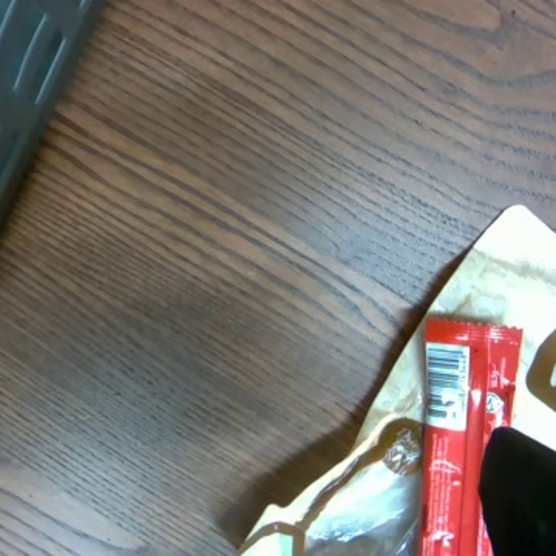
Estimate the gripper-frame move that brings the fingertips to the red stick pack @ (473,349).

10.3 centimetres to the right; 3.7 centimetres down; 9.1 centimetres forward

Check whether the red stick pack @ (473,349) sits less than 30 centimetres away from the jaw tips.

yes

